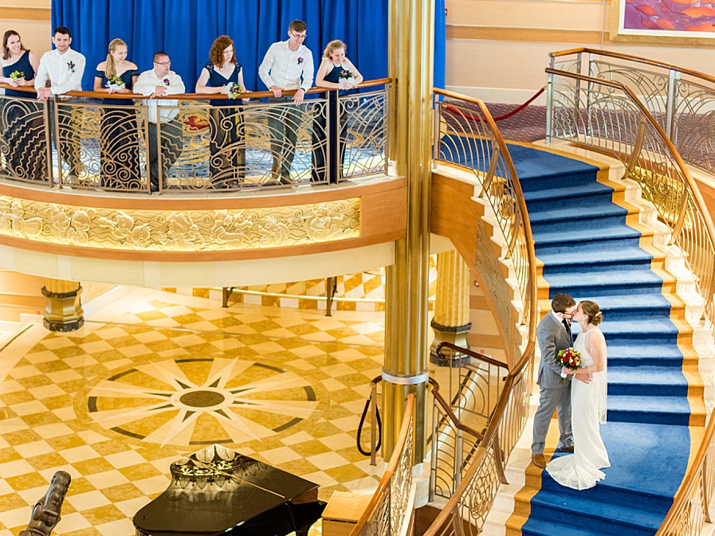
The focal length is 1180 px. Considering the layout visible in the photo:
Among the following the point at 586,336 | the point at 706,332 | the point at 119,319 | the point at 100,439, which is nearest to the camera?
the point at 586,336

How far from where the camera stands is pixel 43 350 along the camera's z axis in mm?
15102

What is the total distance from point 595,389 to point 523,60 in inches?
278

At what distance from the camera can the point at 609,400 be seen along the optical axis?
9216mm

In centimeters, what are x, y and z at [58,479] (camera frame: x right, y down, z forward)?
(-235, 167, 923)

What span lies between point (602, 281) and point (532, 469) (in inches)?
78.7

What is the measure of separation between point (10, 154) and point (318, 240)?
9.32 feet

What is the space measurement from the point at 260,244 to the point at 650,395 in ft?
11.3

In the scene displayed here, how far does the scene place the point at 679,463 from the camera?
28.0ft

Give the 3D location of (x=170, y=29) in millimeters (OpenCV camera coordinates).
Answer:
(-2267, -2910, 14277)

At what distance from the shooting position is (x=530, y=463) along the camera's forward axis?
29.0 feet

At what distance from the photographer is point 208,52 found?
1440 centimetres

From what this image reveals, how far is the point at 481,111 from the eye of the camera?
10.3 metres

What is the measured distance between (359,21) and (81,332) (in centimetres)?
559

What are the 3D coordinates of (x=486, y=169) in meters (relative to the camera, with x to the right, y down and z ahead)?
(1.14, -0.88, 10.62)

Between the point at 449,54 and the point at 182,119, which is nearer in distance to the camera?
the point at 182,119

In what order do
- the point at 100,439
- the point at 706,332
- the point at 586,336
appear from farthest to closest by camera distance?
the point at 100,439
the point at 706,332
the point at 586,336

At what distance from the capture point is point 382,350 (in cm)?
1527

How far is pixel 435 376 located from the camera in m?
15.1

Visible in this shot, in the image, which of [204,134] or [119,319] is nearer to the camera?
[204,134]

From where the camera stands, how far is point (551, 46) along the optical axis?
14466 mm

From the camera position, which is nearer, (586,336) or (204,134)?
(586,336)

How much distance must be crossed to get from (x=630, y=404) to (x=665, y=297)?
1.29m
